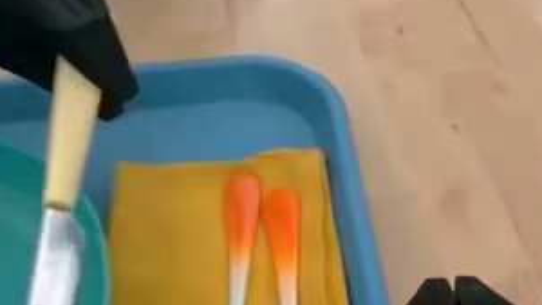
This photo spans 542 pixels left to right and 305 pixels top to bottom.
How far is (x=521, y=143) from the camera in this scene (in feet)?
1.117

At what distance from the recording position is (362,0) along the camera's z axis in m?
0.471

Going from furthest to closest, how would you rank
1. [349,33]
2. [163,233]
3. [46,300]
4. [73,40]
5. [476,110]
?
1. [349,33]
2. [476,110]
3. [163,233]
4. [73,40]
5. [46,300]

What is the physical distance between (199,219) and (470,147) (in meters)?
0.164

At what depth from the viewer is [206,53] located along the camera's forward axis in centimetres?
43.9

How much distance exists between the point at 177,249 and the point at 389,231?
109mm

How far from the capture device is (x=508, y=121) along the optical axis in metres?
0.355

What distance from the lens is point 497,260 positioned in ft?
0.929

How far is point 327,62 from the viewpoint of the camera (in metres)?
0.418

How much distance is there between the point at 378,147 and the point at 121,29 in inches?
8.91

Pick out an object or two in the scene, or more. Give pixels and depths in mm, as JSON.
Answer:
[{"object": "cream-handled knife", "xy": [46, 287], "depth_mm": 224}]

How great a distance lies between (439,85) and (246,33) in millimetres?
151

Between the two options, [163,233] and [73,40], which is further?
[163,233]

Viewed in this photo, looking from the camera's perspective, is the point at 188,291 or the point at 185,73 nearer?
the point at 188,291

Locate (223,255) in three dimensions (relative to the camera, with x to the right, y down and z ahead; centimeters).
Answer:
(-2.3, 5.2, 30.2)

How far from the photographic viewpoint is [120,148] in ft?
1.224

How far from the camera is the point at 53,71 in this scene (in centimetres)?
28.6

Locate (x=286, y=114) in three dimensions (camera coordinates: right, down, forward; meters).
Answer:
(0.011, -0.024, 0.377)
